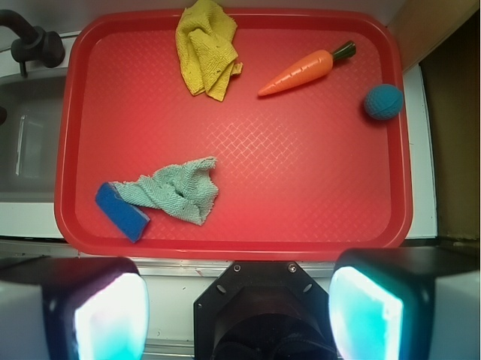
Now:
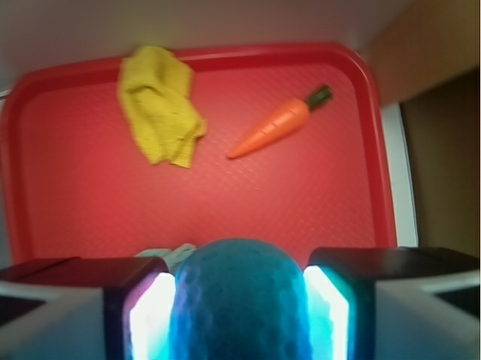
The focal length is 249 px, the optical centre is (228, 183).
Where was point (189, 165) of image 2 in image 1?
[222, 98]
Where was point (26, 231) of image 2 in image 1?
[78, 137]
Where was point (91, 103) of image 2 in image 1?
[151, 43]
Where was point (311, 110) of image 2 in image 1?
[335, 65]
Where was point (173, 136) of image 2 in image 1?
[213, 68]
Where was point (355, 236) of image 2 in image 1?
[371, 185]
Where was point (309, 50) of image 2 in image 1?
[338, 17]
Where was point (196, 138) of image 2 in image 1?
[232, 76]
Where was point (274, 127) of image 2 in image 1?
[301, 70]
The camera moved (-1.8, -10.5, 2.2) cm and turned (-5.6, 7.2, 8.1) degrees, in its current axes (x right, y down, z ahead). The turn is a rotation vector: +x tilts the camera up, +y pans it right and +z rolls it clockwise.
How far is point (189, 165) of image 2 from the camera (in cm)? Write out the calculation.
Match in image 1: (222, 98)
Lens distortion: small
With the camera's turn undone = (222, 98) rotated by (5.6, -7.2, -8.1) degrees = (175, 72)
Parallax in y = 72 - 165 = -93 px
Pixels from centre = 72 - 183 = -111 px
Depth = (focal length * move down - pixels from centre * move ahead) / parallax = (249 * (-10.5) - (-111) * 2.2) / (-93) = (-2614.5 - (-244.2)) / (-93) = -2370.3 / (-93) = 25.5 cm
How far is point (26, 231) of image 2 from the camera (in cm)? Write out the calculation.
Match in image 1: (78, 137)
Lens distortion: too large to triangulate
Estimated depth: about 24.3 cm
